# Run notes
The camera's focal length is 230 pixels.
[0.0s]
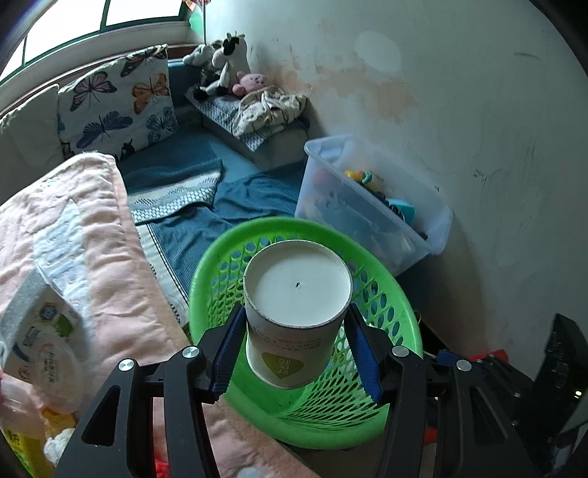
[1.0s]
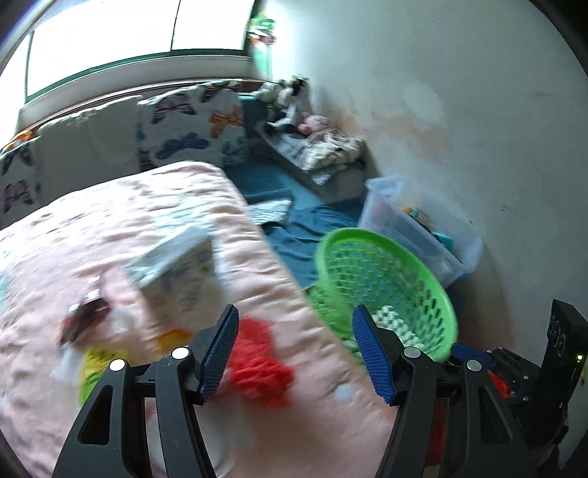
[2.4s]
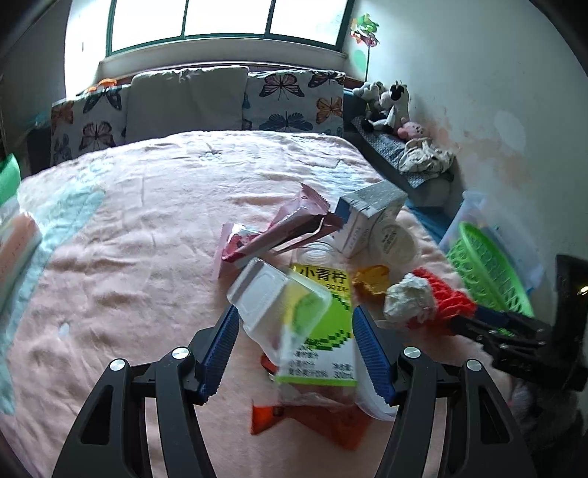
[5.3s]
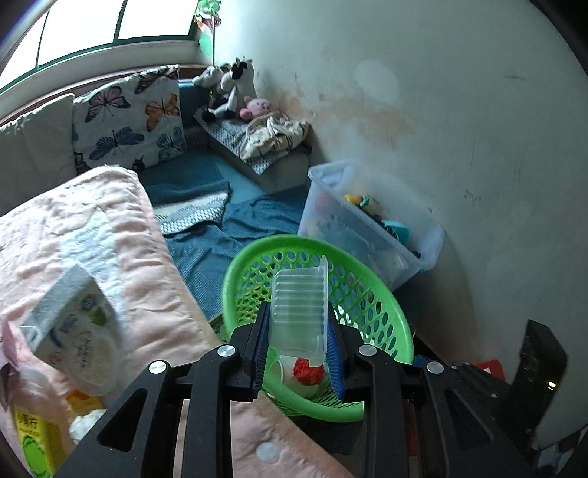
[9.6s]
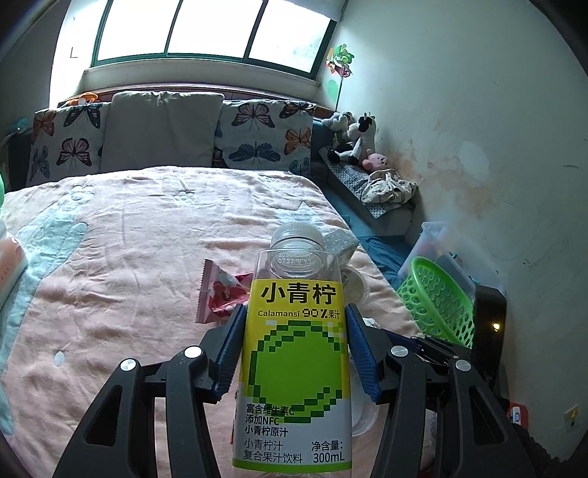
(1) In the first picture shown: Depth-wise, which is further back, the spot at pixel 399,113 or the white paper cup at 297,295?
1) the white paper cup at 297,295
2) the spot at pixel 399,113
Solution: 2
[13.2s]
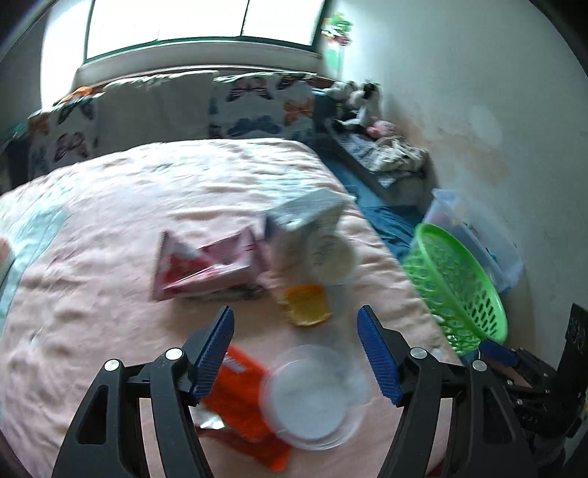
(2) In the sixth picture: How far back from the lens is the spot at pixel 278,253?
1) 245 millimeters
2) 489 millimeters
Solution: 1
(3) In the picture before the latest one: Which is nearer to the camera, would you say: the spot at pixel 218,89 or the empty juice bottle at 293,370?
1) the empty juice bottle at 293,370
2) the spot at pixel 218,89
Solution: 1
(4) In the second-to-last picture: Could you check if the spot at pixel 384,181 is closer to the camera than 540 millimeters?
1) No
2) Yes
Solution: 1
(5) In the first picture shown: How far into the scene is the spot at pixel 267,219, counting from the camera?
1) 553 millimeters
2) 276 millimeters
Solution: 2
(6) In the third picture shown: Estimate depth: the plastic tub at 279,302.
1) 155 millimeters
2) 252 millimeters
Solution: 1
